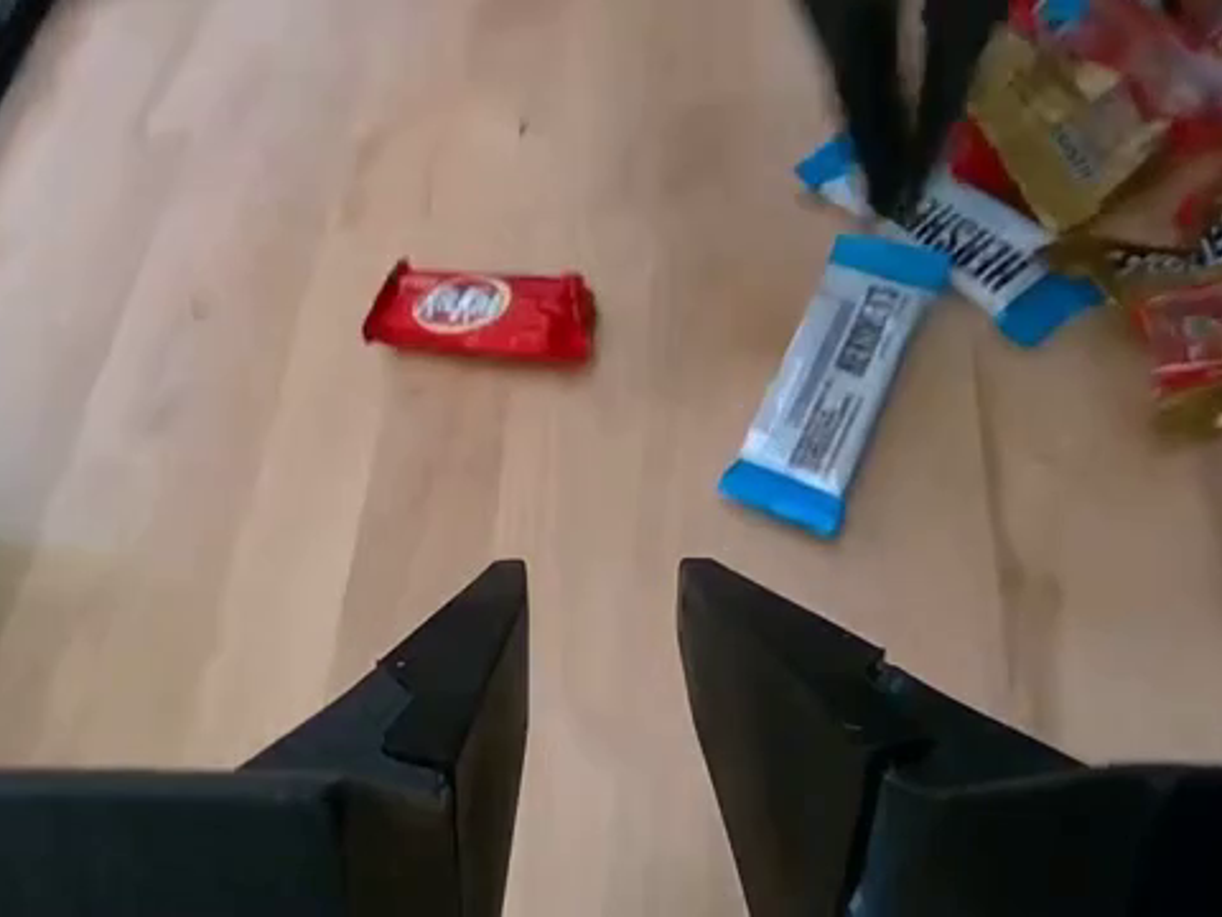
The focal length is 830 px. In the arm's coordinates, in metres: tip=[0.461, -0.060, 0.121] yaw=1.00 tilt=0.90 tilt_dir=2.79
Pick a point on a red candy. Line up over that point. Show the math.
Red candy: pixel (464, 314)
Spot straight below the gripper: (694, 771)
Offset right in the image: about -0.061 m
Offset up in the image: about 0.149 m
Image right, in the arm's axes = (cos(yaw), sin(yaw)) = (cos(1.00), sin(1.00)) = (0.540, 0.841)
Image up, in the arm's axes = (-sin(yaw), cos(yaw)) = (-0.841, 0.540)
Move = offset right * image right + offset up * image up = -0.061 * (0.540, 0.841) + 0.149 * (-0.841, 0.540) = (-0.158, 0.029) m
Target = tip + move = (0.461, -0.060) + (-0.158, 0.029) = (0.303, -0.031) m
Distance to move = sqrt((-0.158)^2 + 0.029^2) = 0.161 m
Already lined up (within 0.02 m)? 0.161 >= 0.02, so no
